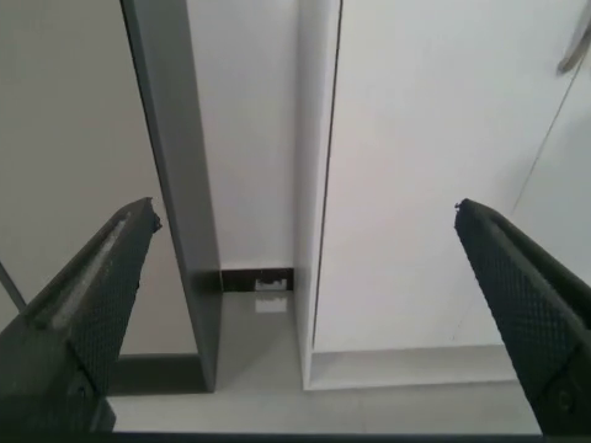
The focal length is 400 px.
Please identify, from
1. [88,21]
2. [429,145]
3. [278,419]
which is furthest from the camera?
[278,419]

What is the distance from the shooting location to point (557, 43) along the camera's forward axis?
17.04 inches

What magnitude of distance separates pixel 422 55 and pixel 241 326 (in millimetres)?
645

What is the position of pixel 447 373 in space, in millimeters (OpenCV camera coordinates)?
(285, 286, 762)

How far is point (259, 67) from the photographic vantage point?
70.8 centimetres

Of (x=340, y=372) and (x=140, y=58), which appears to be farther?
(x=340, y=372)

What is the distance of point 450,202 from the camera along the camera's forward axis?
556 millimetres

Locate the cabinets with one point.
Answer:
(308, 277)

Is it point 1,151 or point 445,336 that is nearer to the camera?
point 1,151

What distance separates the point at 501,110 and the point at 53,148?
1.712 ft

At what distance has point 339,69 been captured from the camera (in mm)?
425

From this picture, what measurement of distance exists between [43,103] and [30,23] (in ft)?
0.264

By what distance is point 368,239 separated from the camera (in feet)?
1.921

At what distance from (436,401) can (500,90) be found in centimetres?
55.6

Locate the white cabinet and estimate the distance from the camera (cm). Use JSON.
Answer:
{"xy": [424, 185], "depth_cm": 53.4}

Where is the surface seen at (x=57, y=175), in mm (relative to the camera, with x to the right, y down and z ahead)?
(-290, -56, 475)

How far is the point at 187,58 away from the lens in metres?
0.642

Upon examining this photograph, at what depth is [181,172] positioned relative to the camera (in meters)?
0.574

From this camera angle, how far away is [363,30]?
40.9 centimetres
